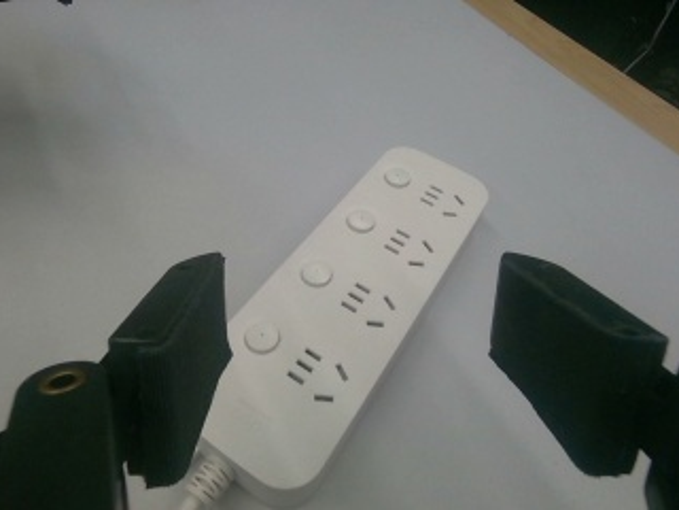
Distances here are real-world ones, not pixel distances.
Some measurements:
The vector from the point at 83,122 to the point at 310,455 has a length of 10.9 in.
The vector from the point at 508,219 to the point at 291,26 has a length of 10.7 in.
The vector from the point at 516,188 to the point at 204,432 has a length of 10.3 in.
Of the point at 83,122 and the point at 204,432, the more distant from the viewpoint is the point at 83,122.
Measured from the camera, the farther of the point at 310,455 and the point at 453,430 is the point at 453,430.
